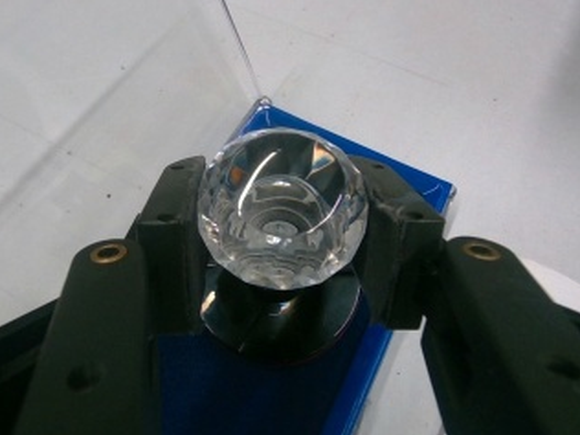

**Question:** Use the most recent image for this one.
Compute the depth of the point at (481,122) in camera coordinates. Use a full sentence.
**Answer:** The estimated depth of the point at (481,122) from the camera is 19.2 centimetres.

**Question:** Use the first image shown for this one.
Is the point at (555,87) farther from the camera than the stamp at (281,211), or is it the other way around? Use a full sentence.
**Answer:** Of the two, the point at (555,87) and the stamp at (281,211), the farther is the point at (555,87).

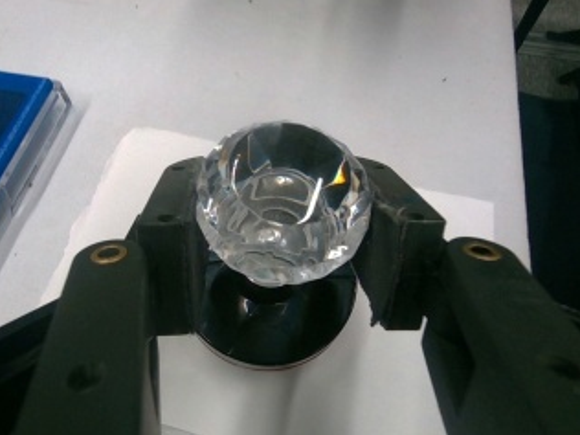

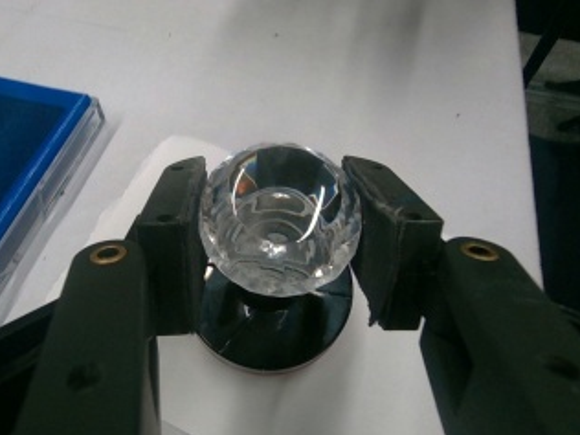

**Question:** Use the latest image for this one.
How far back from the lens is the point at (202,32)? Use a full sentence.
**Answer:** The depth of the point at (202,32) is 21.6 centimetres.

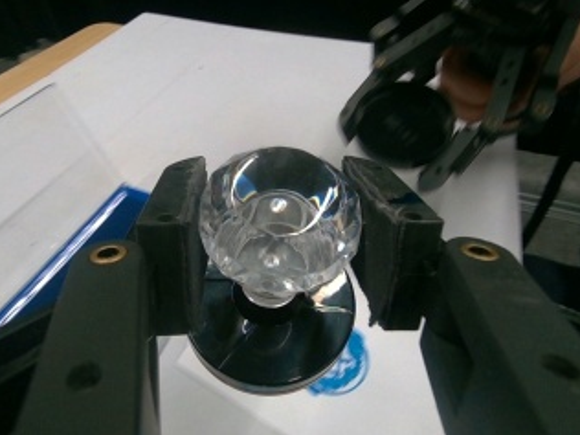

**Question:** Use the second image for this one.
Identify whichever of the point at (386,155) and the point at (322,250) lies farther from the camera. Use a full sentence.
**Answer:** Out of the point at (386,155) and the point at (322,250), the one further from the camera is the point at (386,155).

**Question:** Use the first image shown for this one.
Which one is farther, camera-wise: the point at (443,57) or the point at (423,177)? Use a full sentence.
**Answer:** Of the point at (443,57) and the point at (423,177), the one farther from the camera is the point at (443,57).

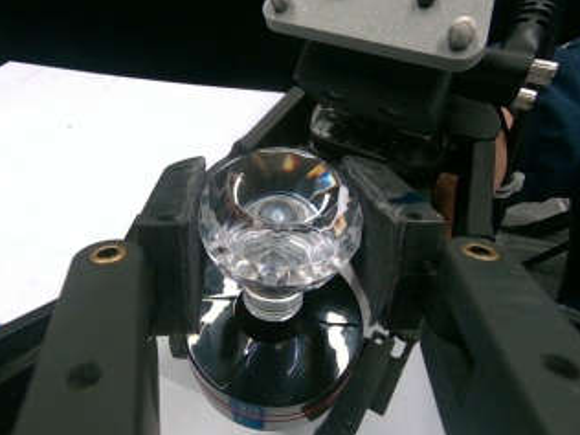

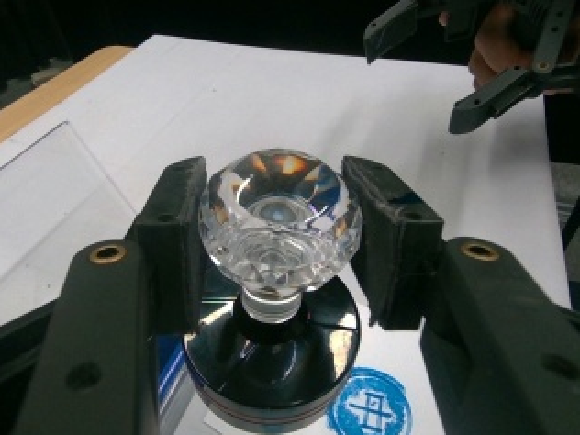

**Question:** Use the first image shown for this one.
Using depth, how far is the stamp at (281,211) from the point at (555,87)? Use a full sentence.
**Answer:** distance from the stamp at (281,211) to the point at (555,87) is roughly 17.9 centimetres

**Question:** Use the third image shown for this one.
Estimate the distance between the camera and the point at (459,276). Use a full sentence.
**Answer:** Seen from the camera, the point at (459,276) lies at a depth of 7.4 centimetres.

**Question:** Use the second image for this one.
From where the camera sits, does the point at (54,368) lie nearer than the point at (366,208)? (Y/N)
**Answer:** Y

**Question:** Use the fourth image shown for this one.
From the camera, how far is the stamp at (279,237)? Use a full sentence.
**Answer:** The distance from the camera to the stamp at (279,237) is 8.9 centimetres.

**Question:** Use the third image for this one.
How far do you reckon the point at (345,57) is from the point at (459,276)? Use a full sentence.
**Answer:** The Euclidean distance from the point at (345,57) to the point at (459,276) measures 16.9 centimetres.

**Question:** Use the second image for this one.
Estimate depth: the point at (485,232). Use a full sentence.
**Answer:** The camera sees the point at (485,232) at a depth of 15.5 centimetres.

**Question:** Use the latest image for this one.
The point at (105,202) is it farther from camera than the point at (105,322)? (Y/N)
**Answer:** Y

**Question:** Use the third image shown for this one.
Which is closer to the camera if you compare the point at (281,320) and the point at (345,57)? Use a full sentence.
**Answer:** Of the two, the point at (281,320) and the point at (345,57), the one nearest the camera is the point at (281,320).

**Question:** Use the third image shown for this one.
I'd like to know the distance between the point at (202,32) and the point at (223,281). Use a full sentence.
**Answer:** Taking depth into account, the point at (202,32) and the point at (223,281) are 15.7 centimetres apart.

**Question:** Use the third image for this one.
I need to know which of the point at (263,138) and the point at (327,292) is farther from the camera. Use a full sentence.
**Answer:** Of the point at (263,138) and the point at (327,292), the more remote from the camera is the point at (263,138).

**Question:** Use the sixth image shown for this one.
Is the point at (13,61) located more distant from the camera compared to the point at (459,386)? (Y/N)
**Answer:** Y

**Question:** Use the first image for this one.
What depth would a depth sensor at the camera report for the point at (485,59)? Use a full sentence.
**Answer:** The point at (485,59) is at a depth of 21.1 centimetres.

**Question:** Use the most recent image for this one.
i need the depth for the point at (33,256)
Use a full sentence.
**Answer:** Relative to the camera, the point at (33,256) sits at a depth of 27.2 centimetres.

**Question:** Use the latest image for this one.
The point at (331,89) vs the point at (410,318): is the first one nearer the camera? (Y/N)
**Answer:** N

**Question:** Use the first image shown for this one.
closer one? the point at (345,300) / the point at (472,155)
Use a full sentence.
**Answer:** Of the point at (345,300) and the point at (472,155), the one in front from the camera's view is the point at (345,300).

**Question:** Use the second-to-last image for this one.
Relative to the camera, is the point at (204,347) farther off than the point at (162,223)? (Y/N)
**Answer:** Y

